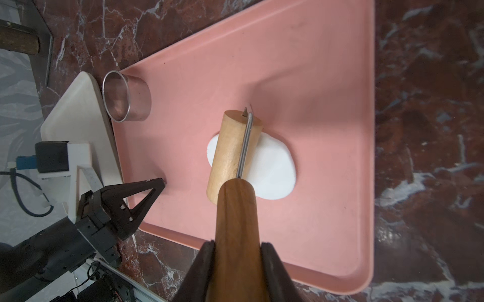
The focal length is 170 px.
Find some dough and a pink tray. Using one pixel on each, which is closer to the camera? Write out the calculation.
Dough: pixel (271, 176), depth ≈ 18.7 cm
Pink tray: pixel (286, 57), depth ≈ 16.6 cm
Depths: 16.6 < 18.7
Closer to the camera: pink tray
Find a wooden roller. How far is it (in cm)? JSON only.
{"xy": [224, 166], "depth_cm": 16.8}
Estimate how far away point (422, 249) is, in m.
0.14
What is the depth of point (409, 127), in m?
0.14
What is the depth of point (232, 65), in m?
0.20
